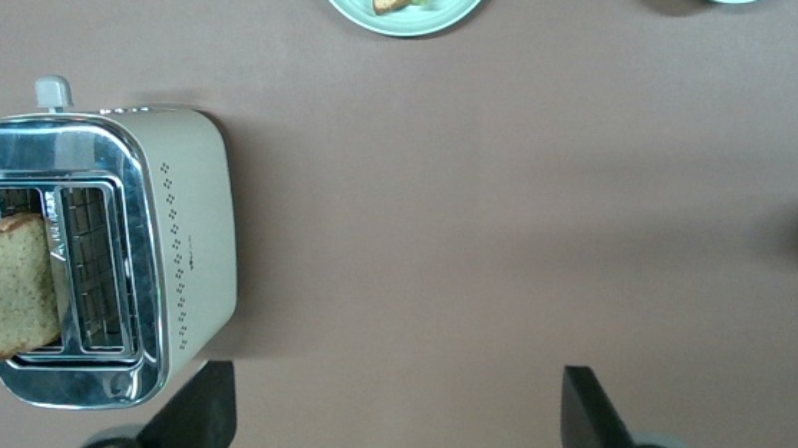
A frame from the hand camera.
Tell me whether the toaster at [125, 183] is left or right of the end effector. Left.
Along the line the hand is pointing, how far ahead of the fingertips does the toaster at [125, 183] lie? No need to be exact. 28 cm.
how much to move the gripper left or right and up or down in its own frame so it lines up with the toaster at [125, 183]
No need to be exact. 23 cm to the left, then 4 cm up.
